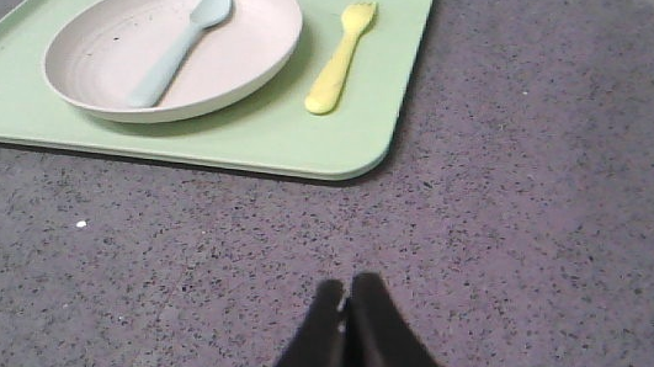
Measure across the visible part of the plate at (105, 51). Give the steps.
Physical size ≈ 19.3 cm
Edges: (45, 74), (302, 23)
Size in pixels = √((302 − 45)² + (74 − 23)²) = 262 px
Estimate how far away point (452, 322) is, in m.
0.300
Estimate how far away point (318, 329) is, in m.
0.092
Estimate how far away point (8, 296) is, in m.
0.336
